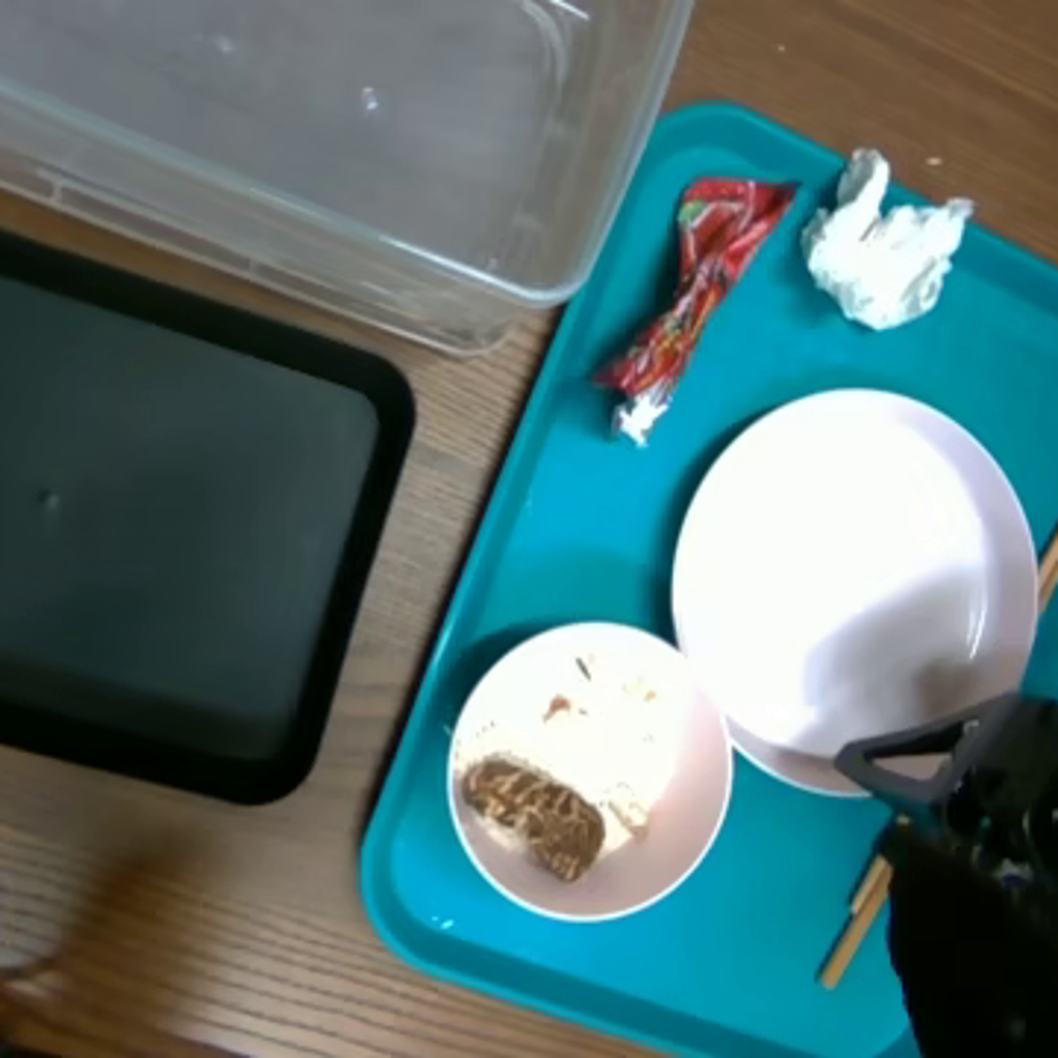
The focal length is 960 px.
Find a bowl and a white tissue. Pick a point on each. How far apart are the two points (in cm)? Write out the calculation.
Bowl: pixel (677, 753), depth ~ 41.1 cm
White tissue: pixel (880, 254), depth ~ 42.8 cm
Gap in the image plane ~ 24.1 cm
Depth gap = 42.8 - 41.1 = 1.7 cm
Straight-line distance = sqrt(gap in the image plane**2 + depth gap**2) = sqrt(24.1**2 + 1.7**2) = 24.2 cm
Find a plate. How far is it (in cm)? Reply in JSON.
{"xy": [853, 562], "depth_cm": 45.4}
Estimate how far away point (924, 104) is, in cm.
47.3
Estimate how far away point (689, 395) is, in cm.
44.5
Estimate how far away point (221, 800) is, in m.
0.404
